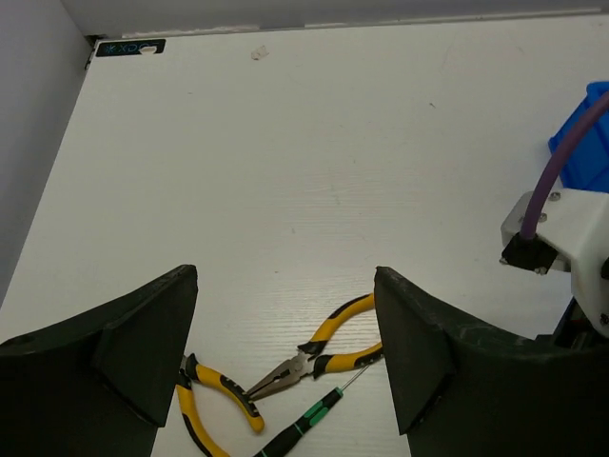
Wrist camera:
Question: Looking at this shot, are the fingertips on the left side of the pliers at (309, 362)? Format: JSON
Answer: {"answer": true}

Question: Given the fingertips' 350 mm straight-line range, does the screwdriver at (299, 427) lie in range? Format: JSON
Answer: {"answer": true}

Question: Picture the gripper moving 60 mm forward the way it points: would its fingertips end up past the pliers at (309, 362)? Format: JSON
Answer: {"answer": true}

